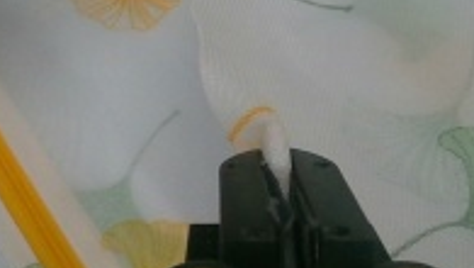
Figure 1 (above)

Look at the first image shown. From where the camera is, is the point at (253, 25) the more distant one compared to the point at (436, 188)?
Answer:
yes
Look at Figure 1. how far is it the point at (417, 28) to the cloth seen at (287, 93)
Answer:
Somewhere around 49mm.
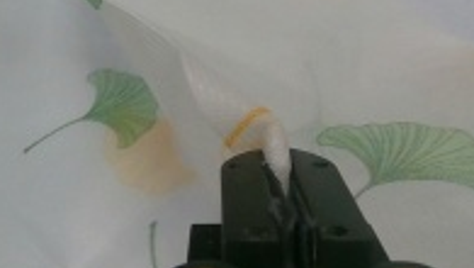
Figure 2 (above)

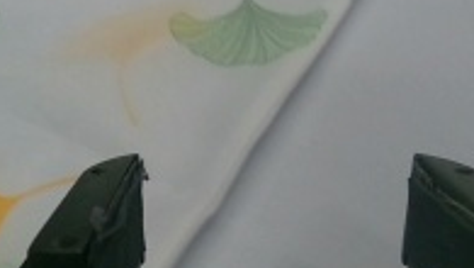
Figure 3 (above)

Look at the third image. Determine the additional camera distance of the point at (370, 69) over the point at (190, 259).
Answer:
It's 30mm deeper.
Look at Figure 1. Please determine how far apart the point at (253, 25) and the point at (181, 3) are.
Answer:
32mm or so.
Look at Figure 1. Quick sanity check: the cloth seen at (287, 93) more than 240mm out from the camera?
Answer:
no
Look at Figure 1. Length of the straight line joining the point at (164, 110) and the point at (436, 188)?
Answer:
Approximately 91mm.
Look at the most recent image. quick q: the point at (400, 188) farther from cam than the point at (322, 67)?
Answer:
no
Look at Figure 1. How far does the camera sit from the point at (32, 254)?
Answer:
162mm from the camera.
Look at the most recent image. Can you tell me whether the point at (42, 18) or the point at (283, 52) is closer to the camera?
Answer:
The point at (283, 52) is closer to the camera.
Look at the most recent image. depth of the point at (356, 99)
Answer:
It's roughly 164mm from the lens.
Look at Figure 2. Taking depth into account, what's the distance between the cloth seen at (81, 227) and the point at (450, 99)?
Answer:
About 148mm apart.
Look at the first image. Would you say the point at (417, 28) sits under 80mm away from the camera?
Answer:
no
